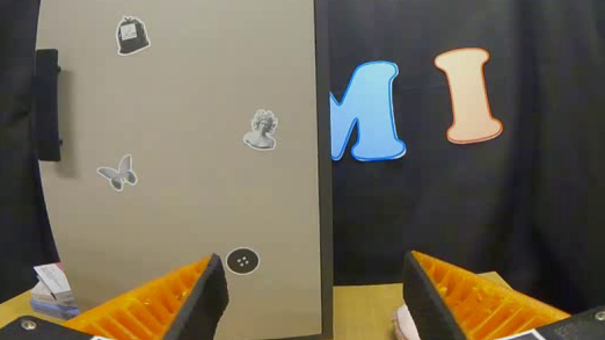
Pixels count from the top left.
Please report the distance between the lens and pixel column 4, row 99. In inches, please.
35.8
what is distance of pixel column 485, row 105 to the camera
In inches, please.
37.9
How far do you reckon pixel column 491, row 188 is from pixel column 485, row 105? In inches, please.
10.8
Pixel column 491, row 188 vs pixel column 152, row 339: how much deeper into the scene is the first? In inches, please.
34.5
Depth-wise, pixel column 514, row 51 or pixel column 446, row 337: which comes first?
pixel column 446, row 337
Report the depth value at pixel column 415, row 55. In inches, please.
38.7
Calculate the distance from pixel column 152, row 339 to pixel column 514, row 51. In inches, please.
46.3
